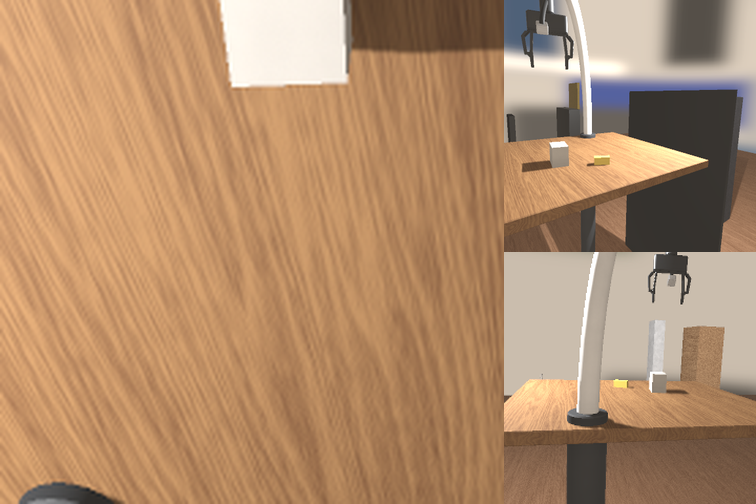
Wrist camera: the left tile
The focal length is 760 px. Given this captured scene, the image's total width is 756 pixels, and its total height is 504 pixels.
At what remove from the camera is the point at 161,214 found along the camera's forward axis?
0.47 m

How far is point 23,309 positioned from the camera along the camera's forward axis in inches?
20.49

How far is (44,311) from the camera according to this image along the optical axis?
1.703ft

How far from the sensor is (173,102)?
0.43m

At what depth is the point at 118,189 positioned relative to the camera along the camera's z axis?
1.528 ft

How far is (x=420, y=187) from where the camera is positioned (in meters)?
0.44

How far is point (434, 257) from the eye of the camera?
457 millimetres

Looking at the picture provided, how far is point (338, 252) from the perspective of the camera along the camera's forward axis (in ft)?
1.52

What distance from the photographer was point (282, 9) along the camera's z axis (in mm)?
334
